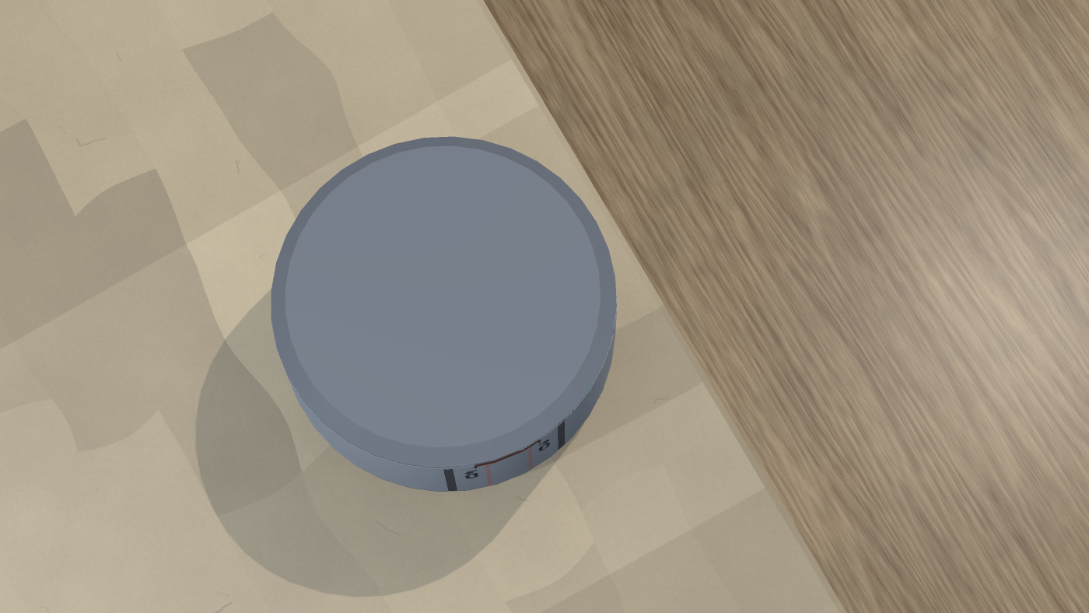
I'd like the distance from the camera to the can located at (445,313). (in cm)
About 57.7cm.

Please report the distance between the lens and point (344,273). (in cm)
About 58.0cm.

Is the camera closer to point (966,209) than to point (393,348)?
No.

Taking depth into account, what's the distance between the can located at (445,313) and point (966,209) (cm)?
About 97.2cm.

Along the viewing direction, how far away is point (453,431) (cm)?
About 56.8cm.

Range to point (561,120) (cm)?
About 152.3cm.

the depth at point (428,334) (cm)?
About 57.5cm.

